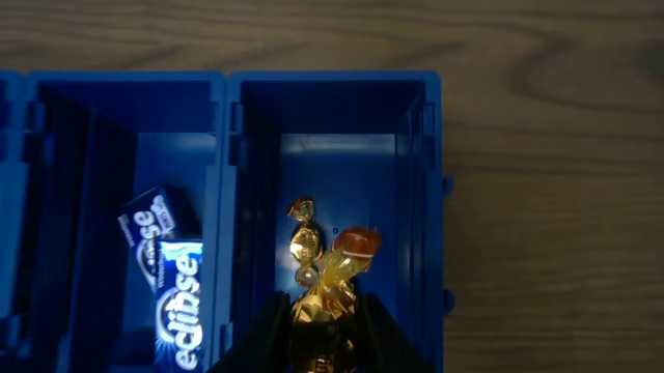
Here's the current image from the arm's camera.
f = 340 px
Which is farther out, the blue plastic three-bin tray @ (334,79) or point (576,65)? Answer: Point (576,65).
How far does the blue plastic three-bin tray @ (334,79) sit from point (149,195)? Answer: 13.7cm.
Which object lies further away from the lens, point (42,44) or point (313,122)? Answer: Point (42,44).
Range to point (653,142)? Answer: 23.7cm.
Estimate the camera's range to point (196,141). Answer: 23.9cm.
